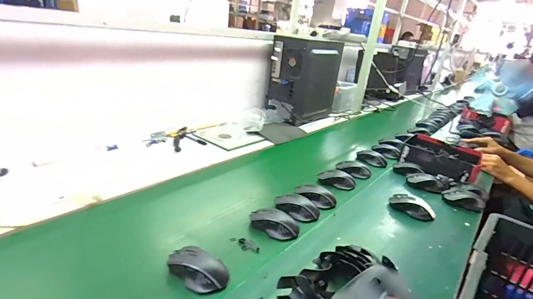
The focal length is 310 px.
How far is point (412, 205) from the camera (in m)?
0.816
